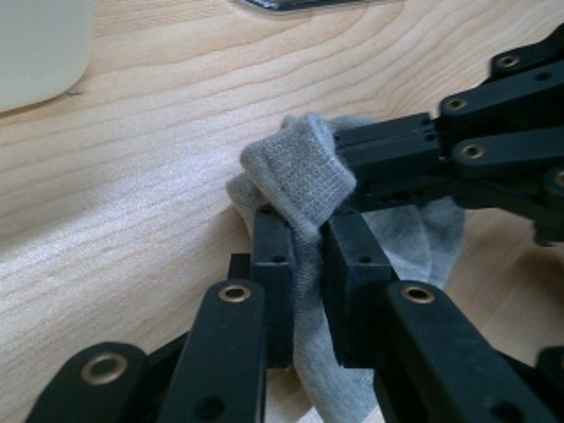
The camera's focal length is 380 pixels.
Looking at this photo, what's the depth of the spot at pixel (18, 203)?
=> 4.2 inches, roughly.
Identify whichever of the spot at pixel (252, 295) and the spot at pixel (126, 194) lies farther from the camera.
=> The spot at pixel (126, 194) is the farther one.
If I'm looking through this camera, how far away is the spot at pixel (379, 330)?
=> The camera is 2.9 inches from the spot at pixel (379, 330).
